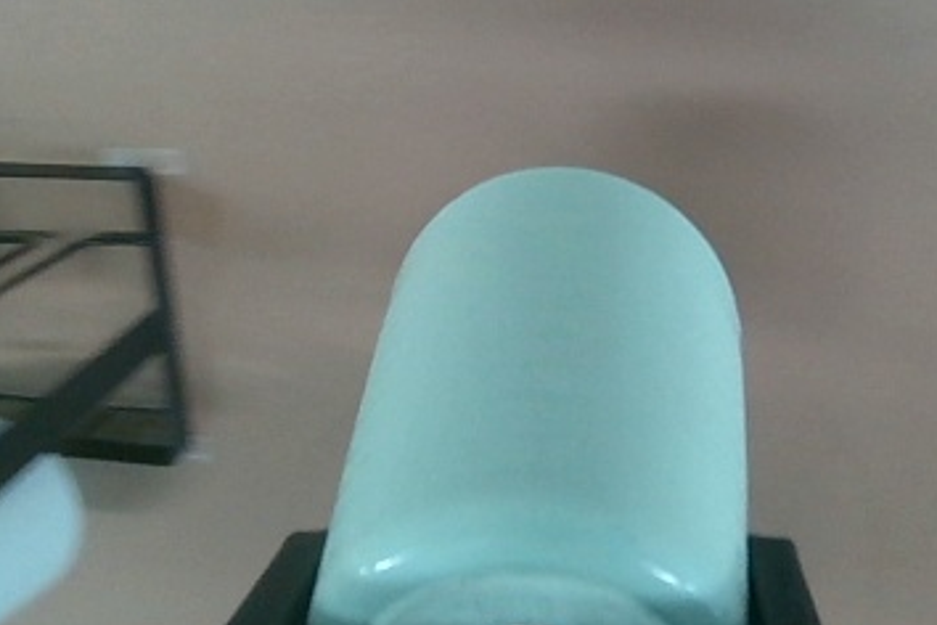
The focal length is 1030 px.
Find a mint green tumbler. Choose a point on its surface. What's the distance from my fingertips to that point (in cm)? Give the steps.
Where the fingertips would meet: pixel (548, 586), depth ≈ 16.4 cm
Mint green tumbler: pixel (530, 607), depth ≈ 12.3 cm
Ahead = object depth - fingertip depth = 12.3 - 16.4 = -4.1 cm
Right of the fingertips ≈ 0.1 cm
Down from the fingertips ≈ -1.2 cm
Straight-line distance = sqrt(ahead^2 + right^2 + down^2) = sqrt((-4.1)^2 + 0.1^2 + (-1.2)^2) = 4.3 cm
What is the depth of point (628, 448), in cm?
13.8
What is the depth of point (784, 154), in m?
0.387
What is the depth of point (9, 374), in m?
0.444
